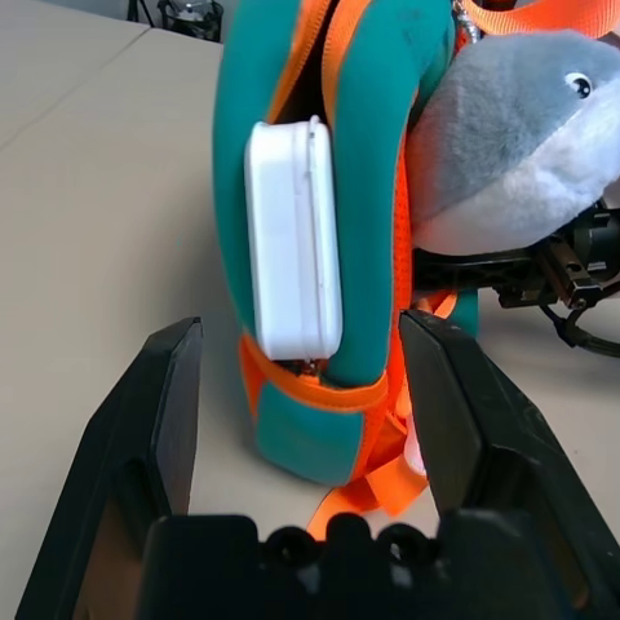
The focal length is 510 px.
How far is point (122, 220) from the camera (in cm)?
42.8
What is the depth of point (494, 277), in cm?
24.7
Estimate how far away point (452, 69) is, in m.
0.17
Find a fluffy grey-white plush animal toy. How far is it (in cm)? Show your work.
Location: (530, 125)
Endpoints: (536, 34), (550, 233)
Size in the image = sqrt((550 - 536)^2 + (233 - 34)^2) = 199 px
Actual size ≈ 6.2 cm
Depth = focal length * actual size / size in the image = 510 * 6.2 / 199 = 15.9 cm
